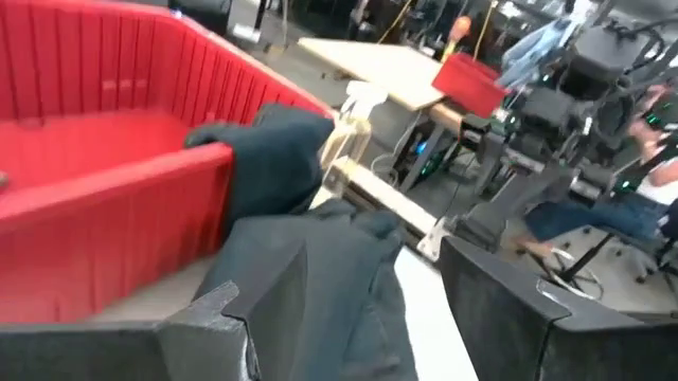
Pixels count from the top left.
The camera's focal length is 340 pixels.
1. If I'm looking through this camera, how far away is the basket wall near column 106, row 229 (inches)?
Looking through the camera, the basket wall near column 106, row 229 is about 11.4 inches away.
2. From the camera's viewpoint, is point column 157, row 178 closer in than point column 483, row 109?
Yes
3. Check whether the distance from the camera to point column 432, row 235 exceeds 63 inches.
No
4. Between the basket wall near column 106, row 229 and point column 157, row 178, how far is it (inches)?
The distance from point column 157, row 178 to the basket wall near column 106, row 229 is 2.3 inches.
